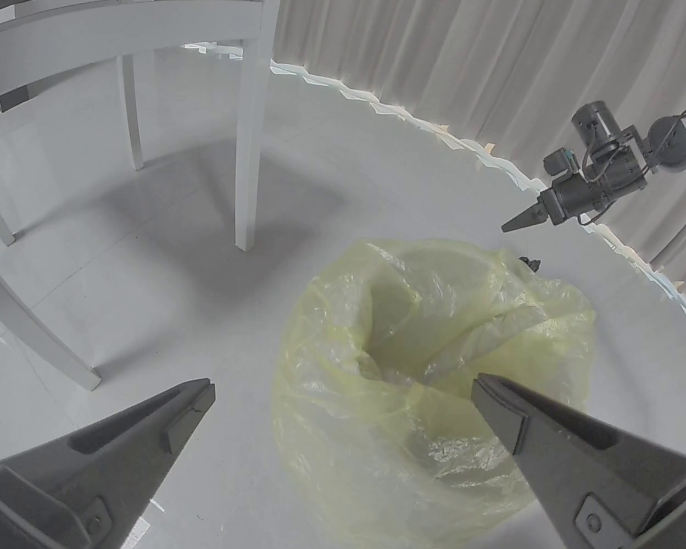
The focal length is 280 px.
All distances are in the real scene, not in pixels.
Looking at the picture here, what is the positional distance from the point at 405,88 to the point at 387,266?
125.8cm

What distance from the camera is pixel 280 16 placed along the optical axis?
106.9cm

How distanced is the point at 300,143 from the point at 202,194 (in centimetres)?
37.2

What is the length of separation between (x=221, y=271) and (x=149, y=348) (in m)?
0.170

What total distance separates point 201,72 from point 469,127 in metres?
1.260

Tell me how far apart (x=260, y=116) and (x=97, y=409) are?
0.438m

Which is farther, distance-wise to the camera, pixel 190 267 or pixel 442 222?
pixel 442 222

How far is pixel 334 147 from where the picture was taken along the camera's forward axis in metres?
0.831

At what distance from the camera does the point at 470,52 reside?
0.923 meters

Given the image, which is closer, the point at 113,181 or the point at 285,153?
the point at 113,181

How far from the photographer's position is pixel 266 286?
468 mm

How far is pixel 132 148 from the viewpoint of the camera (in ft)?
1.628

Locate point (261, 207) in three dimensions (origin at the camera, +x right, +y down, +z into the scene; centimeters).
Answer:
(-17.4, -14.1, 58.0)

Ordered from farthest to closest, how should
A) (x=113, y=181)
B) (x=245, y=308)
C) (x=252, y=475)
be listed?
(x=113, y=181) > (x=245, y=308) > (x=252, y=475)

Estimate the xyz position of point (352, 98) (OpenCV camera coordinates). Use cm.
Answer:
(5.0, -83.7, 120.8)

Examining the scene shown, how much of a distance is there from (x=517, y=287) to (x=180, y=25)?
0.397 metres

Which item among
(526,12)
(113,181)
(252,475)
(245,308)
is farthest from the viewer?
(526,12)

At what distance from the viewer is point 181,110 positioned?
76.4 centimetres

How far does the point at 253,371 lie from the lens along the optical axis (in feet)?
1.246

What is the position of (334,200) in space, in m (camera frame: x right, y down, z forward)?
(-0.020, -0.174, 0.660)

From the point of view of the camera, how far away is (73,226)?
1.349 feet

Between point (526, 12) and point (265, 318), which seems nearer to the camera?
point (265, 318)

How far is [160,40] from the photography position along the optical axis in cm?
15.4
